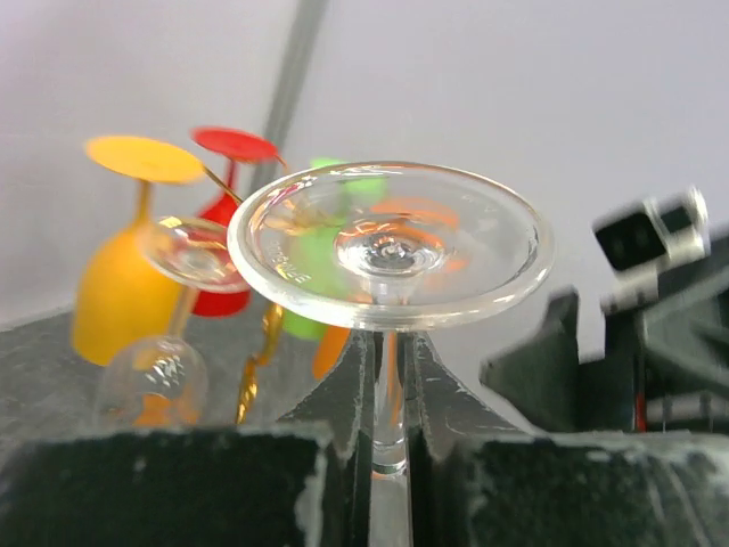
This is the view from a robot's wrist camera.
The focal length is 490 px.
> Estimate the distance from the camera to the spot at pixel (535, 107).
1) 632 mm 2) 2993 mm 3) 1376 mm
1)
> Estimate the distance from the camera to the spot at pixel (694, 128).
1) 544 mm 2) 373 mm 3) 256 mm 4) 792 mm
1)
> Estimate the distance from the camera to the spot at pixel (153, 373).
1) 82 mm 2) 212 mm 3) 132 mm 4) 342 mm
4)
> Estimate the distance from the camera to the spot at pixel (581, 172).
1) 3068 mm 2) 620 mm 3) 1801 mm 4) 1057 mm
2)
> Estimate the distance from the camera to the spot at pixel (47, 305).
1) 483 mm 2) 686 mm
2)
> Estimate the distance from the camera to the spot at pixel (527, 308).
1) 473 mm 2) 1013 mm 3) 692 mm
3)
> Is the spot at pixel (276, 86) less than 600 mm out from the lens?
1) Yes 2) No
2)
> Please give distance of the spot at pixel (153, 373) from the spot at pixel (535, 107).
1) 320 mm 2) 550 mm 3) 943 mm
2)
